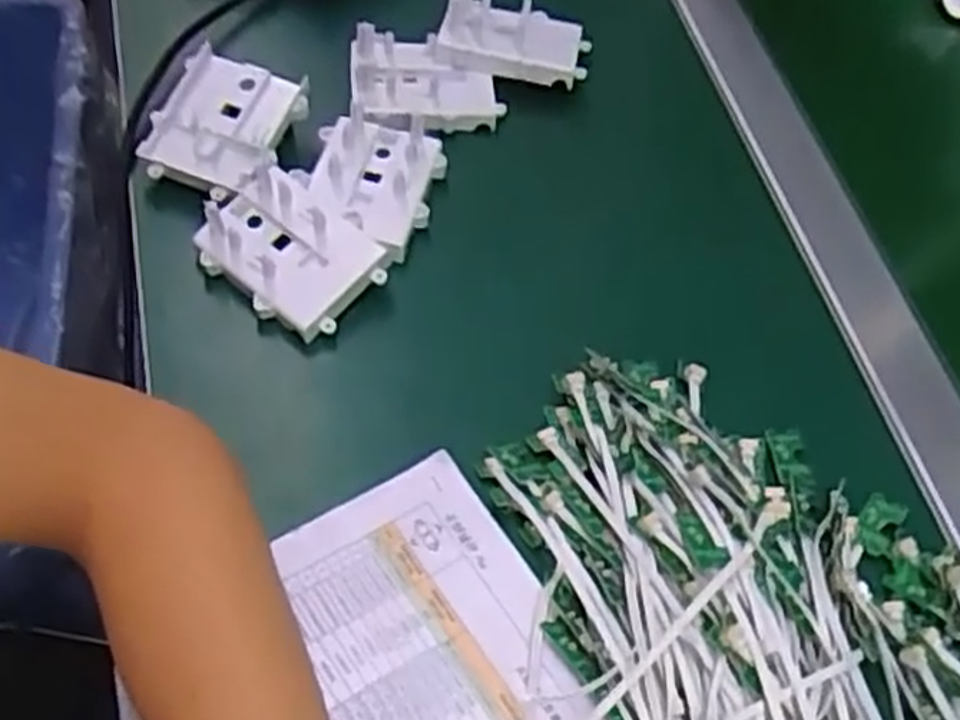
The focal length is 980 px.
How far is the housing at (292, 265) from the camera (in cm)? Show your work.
Endpoints: (207, 202), (345, 310)
True size ≈ 8.8 cm
Apparent size = √((345 - 207)² + (310 - 202)²) = 175 px
Depth = focal length · true size / apparent size = 980 · 8.8 / 175 = 49.3 cm
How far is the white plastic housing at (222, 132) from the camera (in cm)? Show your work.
Endpoints: (151, 114), (275, 158)
True size ≈ 7.1 cm
Apparent size = √((275 - 151)² + (158 - 114)²) = 132 px
Depth = focal length · true size / apparent size = 980 · 7.1 / 132 = 52.7 cm
